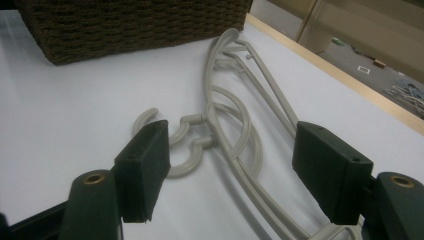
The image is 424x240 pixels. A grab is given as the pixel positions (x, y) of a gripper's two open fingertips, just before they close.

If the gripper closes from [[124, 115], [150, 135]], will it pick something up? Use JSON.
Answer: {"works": true}

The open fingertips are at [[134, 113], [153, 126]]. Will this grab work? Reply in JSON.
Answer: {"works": true}

